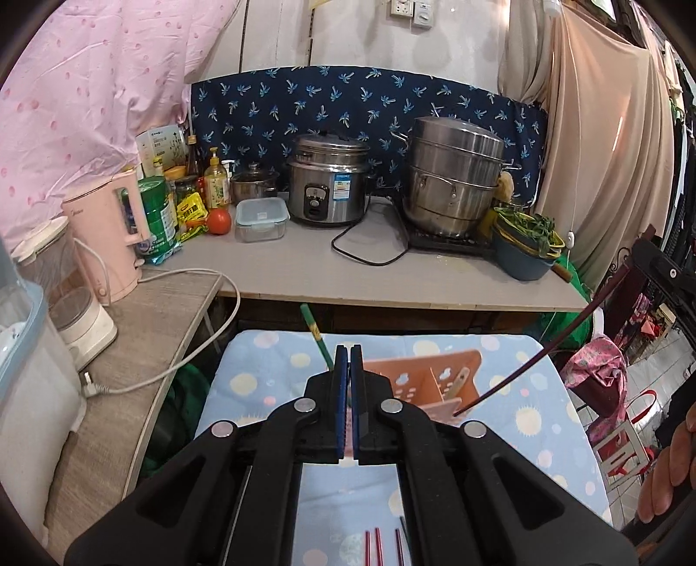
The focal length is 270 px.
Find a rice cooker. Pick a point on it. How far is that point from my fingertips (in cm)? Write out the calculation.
Where the fingertips would meet: pixel (348, 352), depth ≈ 13.1 cm
Rice cooker: pixel (328, 186), depth ≈ 69.6 cm
Forward = object depth − fingertip depth = 69.6 − 13.1 = 56.5 cm
Right of the fingertips ≈ -5.5 cm
Down from the fingertips ≈ -29.6 cm
Distance = √(forward² + right² + down²) = √(56.5² + (-5.5)² + (-29.6)²) = 64.0 cm
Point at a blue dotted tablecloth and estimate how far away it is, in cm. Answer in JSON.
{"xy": [269, 375], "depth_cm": 41.6}
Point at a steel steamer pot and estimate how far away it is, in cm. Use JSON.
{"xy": [455, 182], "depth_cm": 60.1}
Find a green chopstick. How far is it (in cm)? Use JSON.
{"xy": [317, 338], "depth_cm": 26.1}
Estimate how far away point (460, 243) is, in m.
0.709
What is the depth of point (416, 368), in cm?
30.1
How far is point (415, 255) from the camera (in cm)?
70.9
